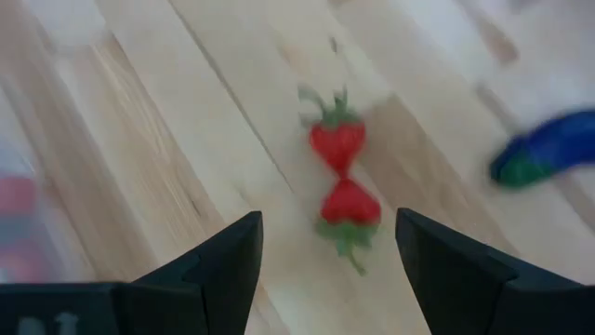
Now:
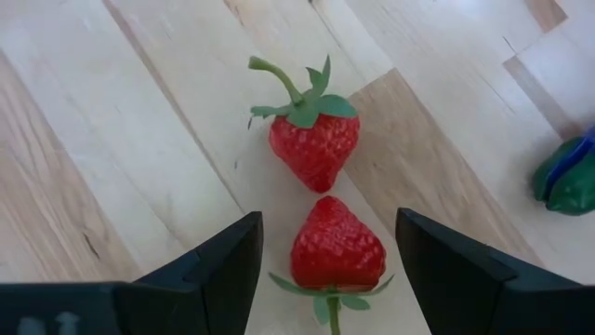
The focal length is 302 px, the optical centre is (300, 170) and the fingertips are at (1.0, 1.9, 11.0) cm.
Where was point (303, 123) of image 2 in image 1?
[330, 130]
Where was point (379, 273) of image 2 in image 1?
[376, 219]
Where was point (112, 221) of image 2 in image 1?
[208, 192]
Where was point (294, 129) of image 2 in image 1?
[324, 134]
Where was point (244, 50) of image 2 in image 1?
[293, 81]
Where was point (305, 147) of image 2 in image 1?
[331, 145]
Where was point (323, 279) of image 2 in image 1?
[341, 221]
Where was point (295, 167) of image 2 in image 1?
[324, 157]
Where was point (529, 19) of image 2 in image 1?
[488, 55]
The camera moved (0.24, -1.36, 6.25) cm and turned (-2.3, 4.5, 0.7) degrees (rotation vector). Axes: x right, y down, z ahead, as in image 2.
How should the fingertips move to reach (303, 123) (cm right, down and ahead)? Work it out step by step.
In image 1: (330, 130)
Lens distortion: small
Without the rotation = (330, 130) rotated by (2.3, -4.5, -0.7) degrees = (306, 118)
Shift in y = 118 - 123 = -5 px, too small to triangulate
Depth ~ 9.3 cm
Right of the camera = (x - centre x) * depth / focal length = (303 - 300) * 9.3 / 302 = 0.1 cm
Down from the camera = (y - centre y) * depth / focal length = (123 - 170) * 9.3 / 302 = -1.4 cm
Offset = (right, down, depth) - fingertips = (0.1, -1.4, 9.3) - (1.0, 1.9, 11.0) = (-0.9, -3.3, -1.7) cm
Between the fingers? no
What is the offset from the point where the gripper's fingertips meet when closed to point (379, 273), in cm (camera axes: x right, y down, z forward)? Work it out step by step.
In image 1: (376, 219)
Lens distortion: small
Without the rotation = (376, 219) rotated by (2.3, -4.5, -0.7) degrees = (351, 205)
Shift in y = 205 - 273 = -68 px
Pixels from centre = 205 - 170 = 35 px
Depth = (focal length * move down - pixels from centre * move ahead) / shift = (302 * (-1.36) - 35 * 6.25) / (-68) = (-410.72 - 218.75) / (-68) = -629.47 / (-68) = 9.3 cm
Right of the camera = (x - centre x) * depth / focal length = (379 - 300) * 9.3 / 302 = 2.4 cm
Down from the camera = (y - centre y) * depth / focal length = (273 - 170) * 9.3 / 302 = 3.2 cm
Offset = (right, down, depth) - fingertips = (2.4, 3.2, 9.3) - (1.0, 1.9, 11.0) = (1.4, 1.3, -1.7) cm
Between the fingers? yes
